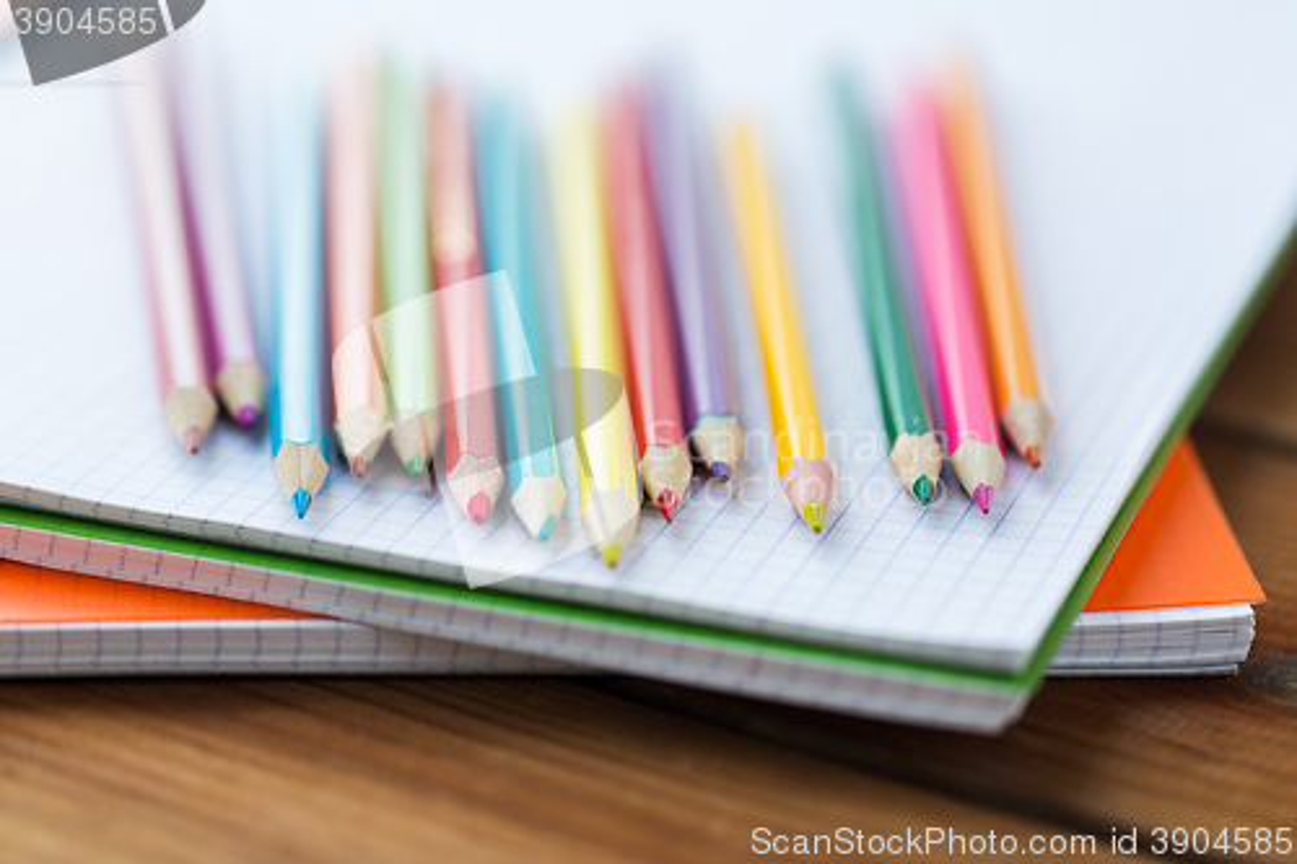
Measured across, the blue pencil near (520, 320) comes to 0.6 cm.
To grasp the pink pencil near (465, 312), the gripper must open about 0.7 cm.
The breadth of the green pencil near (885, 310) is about 0.6 cm.
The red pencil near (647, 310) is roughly 0.7 cm across.
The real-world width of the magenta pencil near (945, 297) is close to 0.8 cm.
